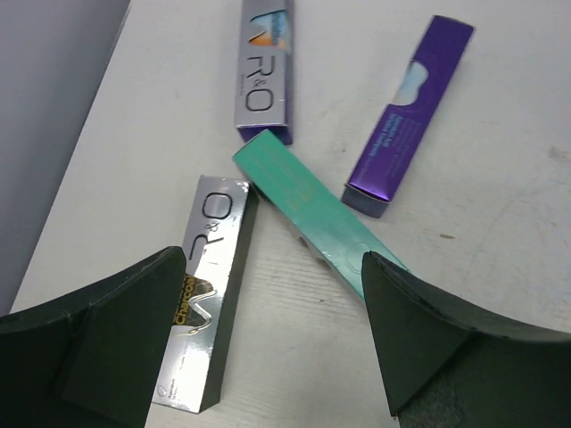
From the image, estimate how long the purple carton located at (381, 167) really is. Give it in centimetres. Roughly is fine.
approx. 19 cm
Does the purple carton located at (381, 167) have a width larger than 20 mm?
yep
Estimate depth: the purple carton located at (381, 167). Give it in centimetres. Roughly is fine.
approx. 28 cm
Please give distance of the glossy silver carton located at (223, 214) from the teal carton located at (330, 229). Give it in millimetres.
approx. 89 mm
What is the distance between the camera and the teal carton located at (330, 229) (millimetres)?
approx. 272 mm
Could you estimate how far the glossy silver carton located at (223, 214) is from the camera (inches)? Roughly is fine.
approx. 11 in
